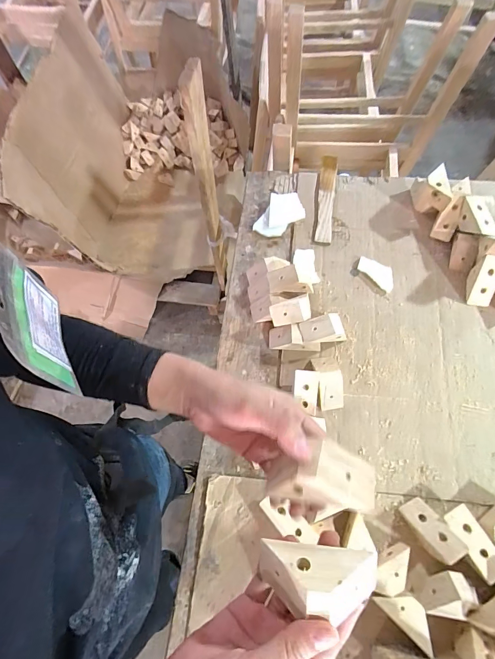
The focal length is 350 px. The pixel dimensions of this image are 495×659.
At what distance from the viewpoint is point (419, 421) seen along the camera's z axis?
529mm

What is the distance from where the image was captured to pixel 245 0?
2.137m

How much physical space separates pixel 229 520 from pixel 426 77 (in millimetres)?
1243

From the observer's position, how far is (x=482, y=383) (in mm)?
548

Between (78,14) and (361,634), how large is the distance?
2.203m

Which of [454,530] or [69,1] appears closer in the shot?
[454,530]

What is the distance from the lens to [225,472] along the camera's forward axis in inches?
20.40

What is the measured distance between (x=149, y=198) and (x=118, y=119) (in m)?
0.351

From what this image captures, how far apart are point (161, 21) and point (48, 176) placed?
2.970 feet

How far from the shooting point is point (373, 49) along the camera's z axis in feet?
4.402

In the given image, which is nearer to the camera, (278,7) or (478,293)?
(478,293)

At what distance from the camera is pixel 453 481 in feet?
1.636

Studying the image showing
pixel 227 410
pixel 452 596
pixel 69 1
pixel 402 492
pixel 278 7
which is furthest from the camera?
pixel 69 1

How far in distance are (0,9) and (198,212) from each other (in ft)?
3.714

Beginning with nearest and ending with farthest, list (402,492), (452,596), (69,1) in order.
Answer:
(452,596) → (402,492) → (69,1)

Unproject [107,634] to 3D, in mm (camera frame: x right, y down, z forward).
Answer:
(-136, 296, 337)

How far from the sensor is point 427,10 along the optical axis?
1.728m

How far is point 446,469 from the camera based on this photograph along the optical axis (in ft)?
1.654

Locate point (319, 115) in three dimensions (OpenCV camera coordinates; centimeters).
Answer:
(23.4, -69.5, 112.8)

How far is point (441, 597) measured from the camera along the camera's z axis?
42.8cm

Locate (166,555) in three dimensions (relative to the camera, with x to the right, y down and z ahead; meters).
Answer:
(-0.237, 0.659, 1.012)

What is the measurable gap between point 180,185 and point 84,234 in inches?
20.06

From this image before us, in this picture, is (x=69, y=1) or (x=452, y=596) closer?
(x=452, y=596)
